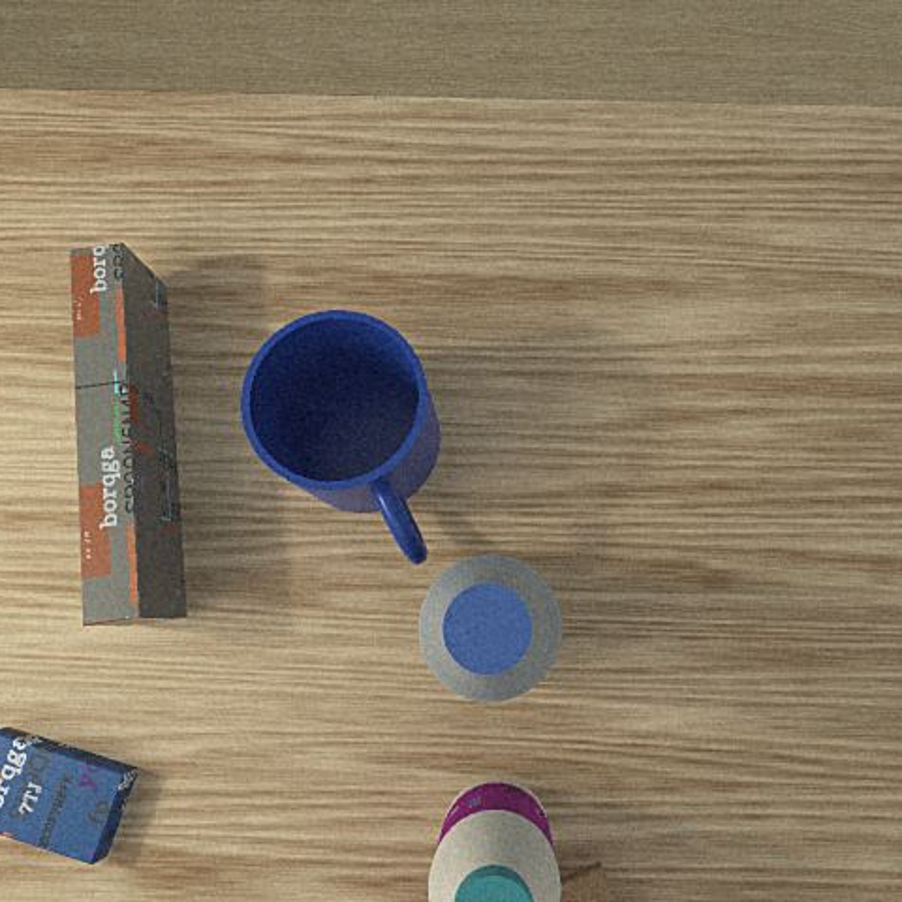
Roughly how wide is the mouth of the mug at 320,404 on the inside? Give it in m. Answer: 0.076
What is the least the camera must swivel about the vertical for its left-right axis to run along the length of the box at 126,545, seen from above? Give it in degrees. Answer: 83
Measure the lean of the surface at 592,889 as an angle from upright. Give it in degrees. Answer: 90
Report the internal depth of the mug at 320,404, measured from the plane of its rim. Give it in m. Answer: 0.079
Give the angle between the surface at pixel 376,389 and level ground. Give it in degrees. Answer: 0
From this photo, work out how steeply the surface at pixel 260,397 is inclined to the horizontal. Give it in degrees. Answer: 89
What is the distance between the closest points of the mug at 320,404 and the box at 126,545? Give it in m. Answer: 0.061
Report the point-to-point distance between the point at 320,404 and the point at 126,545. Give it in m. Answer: 0.122
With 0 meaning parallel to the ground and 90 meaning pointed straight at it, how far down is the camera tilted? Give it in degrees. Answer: 78
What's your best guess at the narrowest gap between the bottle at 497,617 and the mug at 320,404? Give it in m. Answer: 0.016
